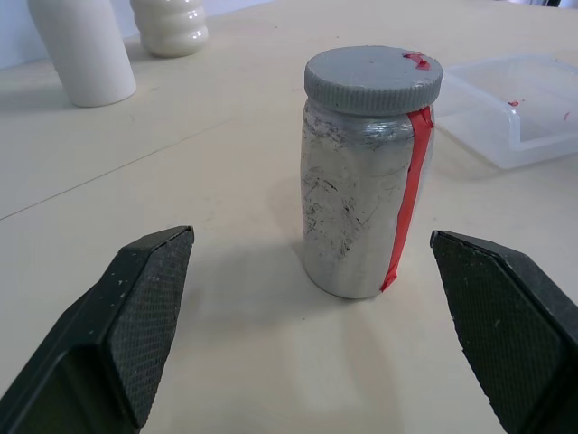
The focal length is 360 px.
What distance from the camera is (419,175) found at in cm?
13.5

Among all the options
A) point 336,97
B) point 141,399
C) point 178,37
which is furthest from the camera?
point 178,37

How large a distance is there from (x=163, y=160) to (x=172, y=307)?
8.81 inches

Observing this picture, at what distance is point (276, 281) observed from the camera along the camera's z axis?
18.1 centimetres

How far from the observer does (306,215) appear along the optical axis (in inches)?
6.39

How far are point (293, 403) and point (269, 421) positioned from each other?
0.011m

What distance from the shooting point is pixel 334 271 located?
6.39 inches

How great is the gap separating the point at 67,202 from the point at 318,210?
198mm

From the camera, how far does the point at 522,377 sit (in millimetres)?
65

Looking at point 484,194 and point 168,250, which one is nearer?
point 168,250

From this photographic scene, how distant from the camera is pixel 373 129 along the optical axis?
0.119m

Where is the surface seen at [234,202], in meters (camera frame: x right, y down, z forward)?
(-0.035, -0.011, 0.235)

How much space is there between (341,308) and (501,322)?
100 millimetres

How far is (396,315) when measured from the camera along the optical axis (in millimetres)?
162

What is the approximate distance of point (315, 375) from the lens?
143mm

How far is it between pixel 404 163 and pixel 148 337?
9.9 cm

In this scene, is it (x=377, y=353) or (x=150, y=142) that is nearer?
(x=377, y=353)

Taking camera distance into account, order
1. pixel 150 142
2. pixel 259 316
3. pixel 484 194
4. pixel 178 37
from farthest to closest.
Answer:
pixel 178 37
pixel 150 142
pixel 484 194
pixel 259 316

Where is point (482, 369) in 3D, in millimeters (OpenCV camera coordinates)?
(42, 32, 76)

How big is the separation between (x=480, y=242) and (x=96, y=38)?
386 millimetres

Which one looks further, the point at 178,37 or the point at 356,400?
the point at 178,37

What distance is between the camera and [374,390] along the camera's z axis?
137mm

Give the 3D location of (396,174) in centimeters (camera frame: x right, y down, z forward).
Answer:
(3.9, -1.6, 12.9)
